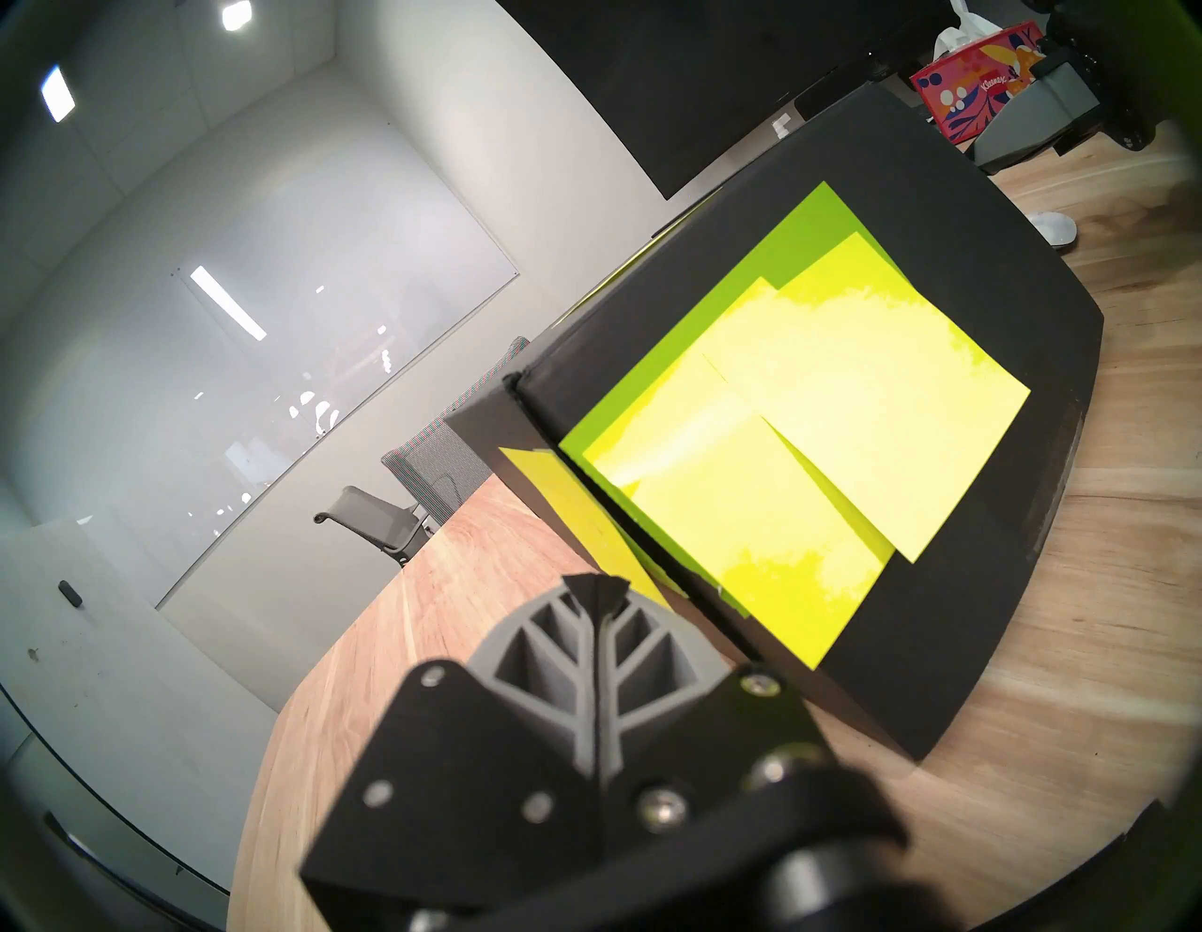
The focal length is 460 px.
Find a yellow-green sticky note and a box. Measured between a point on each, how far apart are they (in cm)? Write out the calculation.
Yellow-green sticky note: at (866, 376), depth: about 12.1 cm
Box: at (916, 645), depth: about 11.1 cm
Difference in the image plane: about 7.4 cm
Depth difference = 12.1 - 11.1 = 1.0 cm
Distance = sqrt(difference in the image plane^2 + depth difference^2) = sqrt(7.4^2 + 1.0^2) = 7.5 cm
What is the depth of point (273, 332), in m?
2.210
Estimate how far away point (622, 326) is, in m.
0.120
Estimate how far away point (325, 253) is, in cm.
230.4
